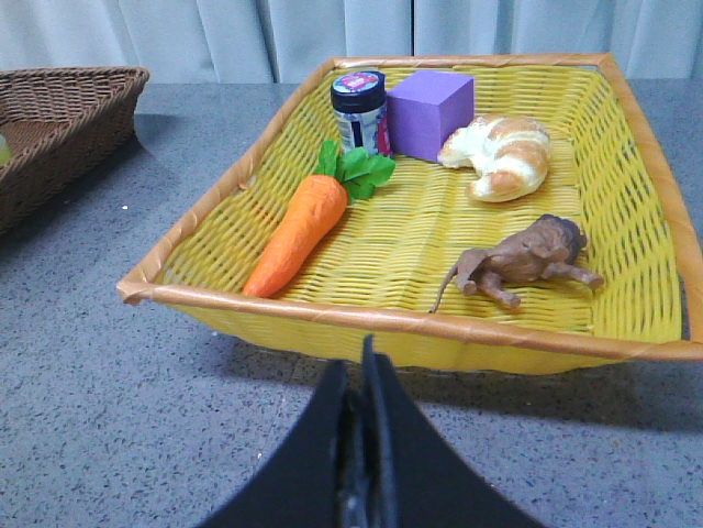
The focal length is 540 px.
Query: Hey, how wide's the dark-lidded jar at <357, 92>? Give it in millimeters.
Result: ~43 millimeters
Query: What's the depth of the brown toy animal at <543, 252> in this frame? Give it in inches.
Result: ~13.1 inches
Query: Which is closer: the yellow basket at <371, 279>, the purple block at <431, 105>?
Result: the yellow basket
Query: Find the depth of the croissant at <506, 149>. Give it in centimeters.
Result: ~43.2 centimeters
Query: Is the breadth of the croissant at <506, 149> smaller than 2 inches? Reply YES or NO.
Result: NO
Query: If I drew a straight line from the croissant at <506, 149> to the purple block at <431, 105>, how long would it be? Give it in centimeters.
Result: ~7.8 centimeters
